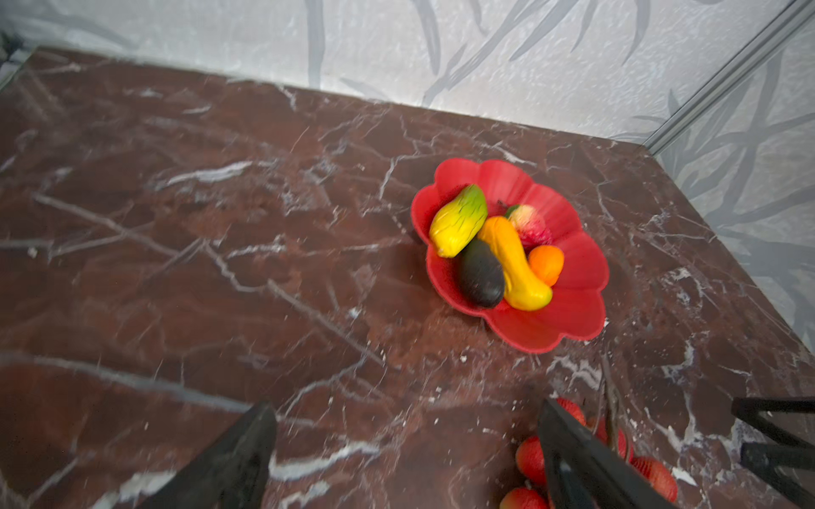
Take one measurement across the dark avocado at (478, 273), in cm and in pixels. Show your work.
Actual size ≈ 4.8 cm
Opposite edges: (457, 273), (503, 273)
Apparent size = 503 - 457 = 46 px
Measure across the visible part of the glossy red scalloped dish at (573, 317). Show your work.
Actual size ≈ 24.7 cm
Opposite edges: (418, 192), (605, 316)
Apparent size = √((605 - 418)² + (316 - 192)²) = 224 px
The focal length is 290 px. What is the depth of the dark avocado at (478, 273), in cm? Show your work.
Depth = focal length × actual size / apparent size = 290 × 4.8 / 46 = 30.3 cm
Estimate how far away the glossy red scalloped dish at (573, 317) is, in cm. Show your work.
Depth = focal length × actual size / apparent size = 290 × 24.7 / 224 = 32.0 cm
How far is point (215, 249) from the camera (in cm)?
29.2
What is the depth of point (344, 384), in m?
0.262
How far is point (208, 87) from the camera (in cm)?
40.4
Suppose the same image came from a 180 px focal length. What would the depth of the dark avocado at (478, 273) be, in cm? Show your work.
Depth = focal length × actual size / apparent size = 180 × 4.8 / 46 = 18.8 cm
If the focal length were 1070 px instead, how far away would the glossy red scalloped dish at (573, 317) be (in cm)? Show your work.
Depth = focal length × actual size / apparent size = 1070 × 24.7 / 224 = 118.0 cm
